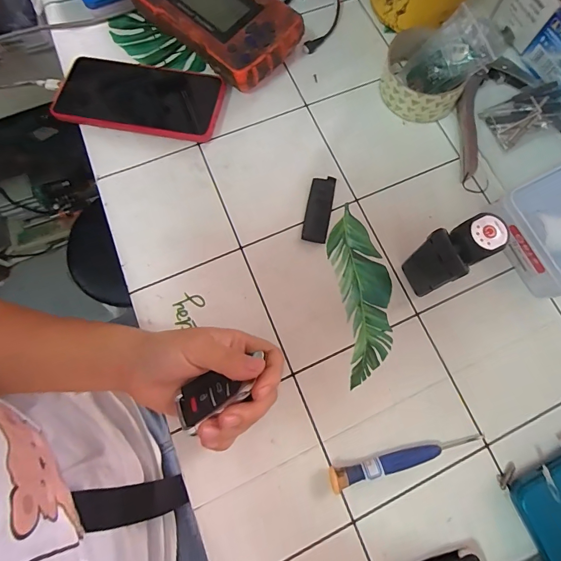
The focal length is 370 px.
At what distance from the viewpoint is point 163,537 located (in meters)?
0.419

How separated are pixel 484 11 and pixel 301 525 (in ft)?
1.768

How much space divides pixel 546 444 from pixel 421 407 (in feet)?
0.337

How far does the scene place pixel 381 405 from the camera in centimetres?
31.0

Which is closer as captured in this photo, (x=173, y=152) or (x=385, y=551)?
(x=385, y=551)

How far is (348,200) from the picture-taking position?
13.63 inches

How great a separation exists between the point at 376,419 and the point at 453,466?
0.222ft

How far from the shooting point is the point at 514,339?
0.314 metres

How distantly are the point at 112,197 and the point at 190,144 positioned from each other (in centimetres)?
9.0

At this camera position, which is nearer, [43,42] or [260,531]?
[260,531]

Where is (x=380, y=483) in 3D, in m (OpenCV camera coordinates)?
(0.079, 0.155, 0.299)

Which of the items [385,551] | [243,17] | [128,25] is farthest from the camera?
[128,25]

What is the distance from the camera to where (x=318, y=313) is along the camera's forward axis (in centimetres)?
32.7

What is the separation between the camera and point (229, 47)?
34.8cm

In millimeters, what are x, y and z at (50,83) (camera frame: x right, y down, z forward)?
(-235, -206, 379)

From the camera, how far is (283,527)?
0.980 ft

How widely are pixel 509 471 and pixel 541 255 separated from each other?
0.173 m

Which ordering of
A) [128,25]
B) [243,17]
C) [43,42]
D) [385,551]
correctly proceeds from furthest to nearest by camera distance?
1. [43,42]
2. [128,25]
3. [243,17]
4. [385,551]

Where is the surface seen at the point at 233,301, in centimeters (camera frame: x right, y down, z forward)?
(-4.0, 1.6, 33.4)

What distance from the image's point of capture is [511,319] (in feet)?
1.042

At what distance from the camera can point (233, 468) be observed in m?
0.309

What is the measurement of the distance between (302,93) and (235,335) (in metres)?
0.259

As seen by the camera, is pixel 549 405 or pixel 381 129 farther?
pixel 381 129
